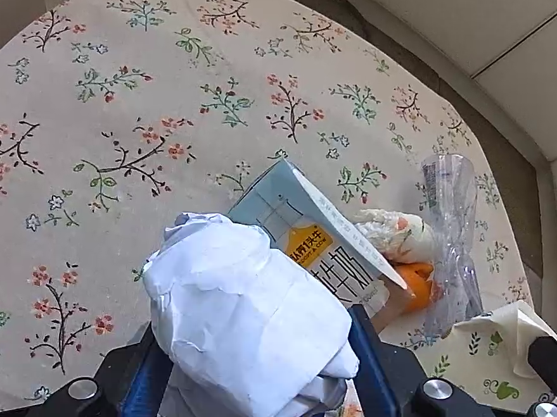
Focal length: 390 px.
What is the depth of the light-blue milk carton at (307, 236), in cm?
23.9
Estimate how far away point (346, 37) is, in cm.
35.7
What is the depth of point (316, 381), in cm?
9.1
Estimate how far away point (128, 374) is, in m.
0.081
